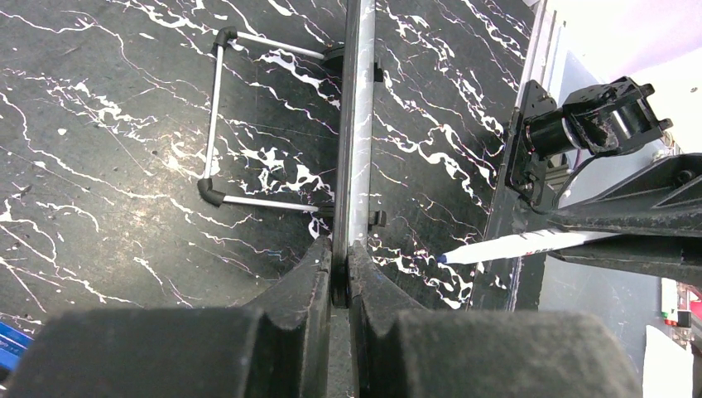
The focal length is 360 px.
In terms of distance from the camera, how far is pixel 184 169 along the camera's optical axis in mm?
286

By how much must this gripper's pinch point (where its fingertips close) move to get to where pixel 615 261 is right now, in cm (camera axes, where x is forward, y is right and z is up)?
(1.1, 12.5, -0.9)

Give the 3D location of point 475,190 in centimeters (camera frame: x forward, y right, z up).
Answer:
(45.3, 16.6, 1.6)

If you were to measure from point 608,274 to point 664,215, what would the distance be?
54.0cm

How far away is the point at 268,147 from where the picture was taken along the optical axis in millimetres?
325

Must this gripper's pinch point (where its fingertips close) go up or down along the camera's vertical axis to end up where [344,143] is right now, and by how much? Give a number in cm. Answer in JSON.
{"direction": "up", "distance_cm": 4.0}

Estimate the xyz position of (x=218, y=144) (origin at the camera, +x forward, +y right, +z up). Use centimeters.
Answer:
(30.3, -10.7, 4.9)

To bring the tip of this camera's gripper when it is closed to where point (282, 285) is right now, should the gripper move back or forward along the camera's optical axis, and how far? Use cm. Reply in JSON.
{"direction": "back", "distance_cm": 5.8}

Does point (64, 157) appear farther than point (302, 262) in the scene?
Yes

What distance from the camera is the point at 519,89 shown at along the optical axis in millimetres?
546

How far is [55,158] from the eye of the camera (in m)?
0.246

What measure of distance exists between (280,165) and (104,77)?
150mm

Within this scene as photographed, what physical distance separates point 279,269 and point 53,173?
177 millimetres

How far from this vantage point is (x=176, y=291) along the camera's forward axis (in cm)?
26.8

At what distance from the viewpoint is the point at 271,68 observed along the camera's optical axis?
34.1cm

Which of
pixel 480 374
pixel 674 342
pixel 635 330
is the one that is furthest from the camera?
pixel 674 342

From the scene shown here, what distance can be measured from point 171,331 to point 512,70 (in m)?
0.621

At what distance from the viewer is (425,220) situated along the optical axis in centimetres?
40.2

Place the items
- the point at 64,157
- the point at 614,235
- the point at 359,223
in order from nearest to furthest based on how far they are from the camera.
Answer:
the point at 359,223, the point at 614,235, the point at 64,157

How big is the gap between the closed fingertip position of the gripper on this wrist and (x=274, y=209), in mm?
178

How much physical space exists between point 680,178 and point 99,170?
1.167 ft

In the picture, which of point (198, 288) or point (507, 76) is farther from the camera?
point (507, 76)

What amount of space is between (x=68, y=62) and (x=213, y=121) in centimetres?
10.7

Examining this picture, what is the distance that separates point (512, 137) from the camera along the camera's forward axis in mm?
516

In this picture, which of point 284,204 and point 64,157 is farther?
point 284,204

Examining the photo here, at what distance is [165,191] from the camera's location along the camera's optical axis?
0.277m

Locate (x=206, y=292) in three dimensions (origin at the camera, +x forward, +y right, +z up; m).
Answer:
(0.278, -0.107, -0.070)
